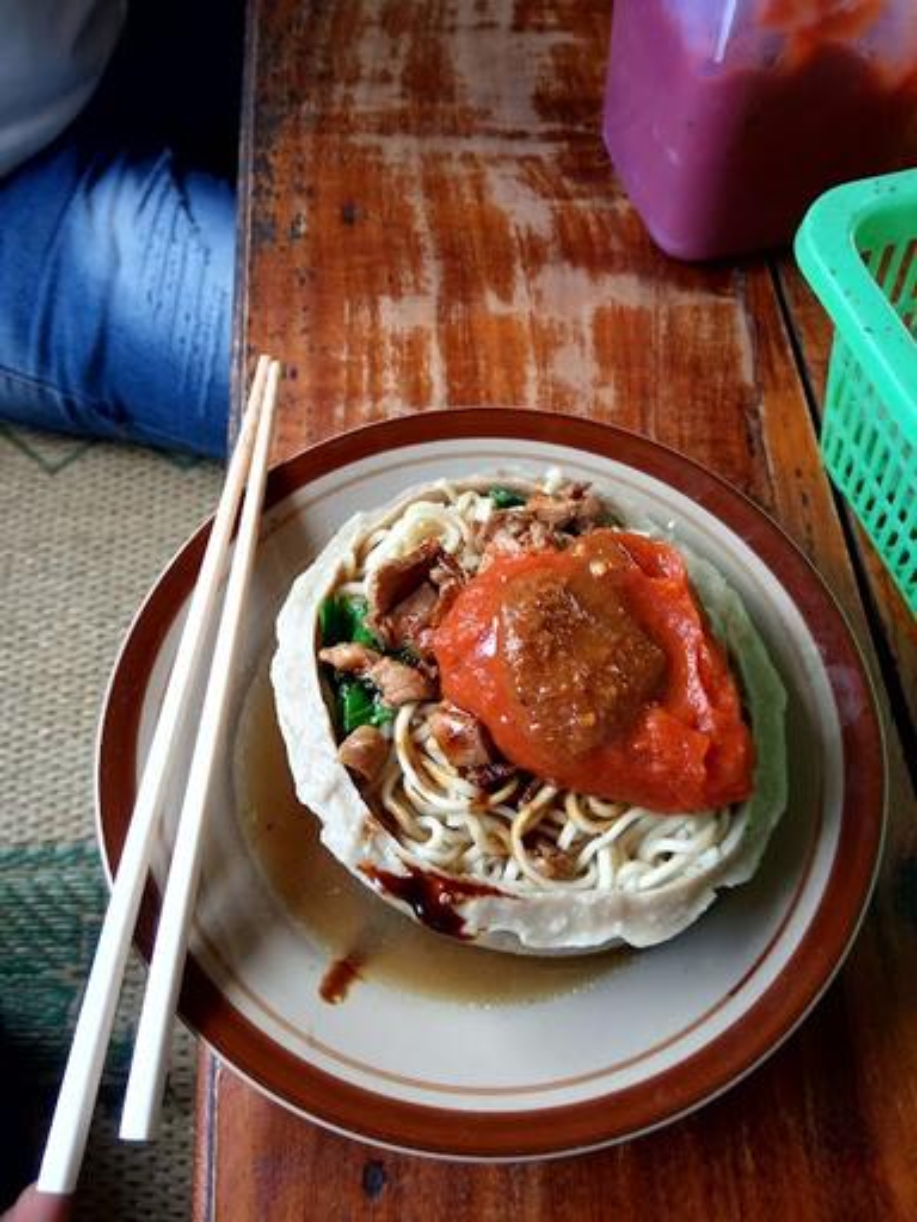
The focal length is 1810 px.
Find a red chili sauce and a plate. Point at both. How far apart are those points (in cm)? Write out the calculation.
Red chili sauce: pixel (600, 674), depth ~ 47.9 cm
Plate: pixel (471, 1003), depth ~ 49.0 cm
Difference in the image plane ~ 9.6 cm
Depth difference = 49.0 - 47.9 = 1.1 cm
Total distance = sqrt(difference in the image plane**2 + depth difference**2) = sqrt(9.6**2 + 1.1**2) = 9.7 cm
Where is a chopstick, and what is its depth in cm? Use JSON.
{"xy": [151, 800], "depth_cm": 49.5}
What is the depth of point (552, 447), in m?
0.581
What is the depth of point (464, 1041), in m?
0.481
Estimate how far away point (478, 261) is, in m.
0.663
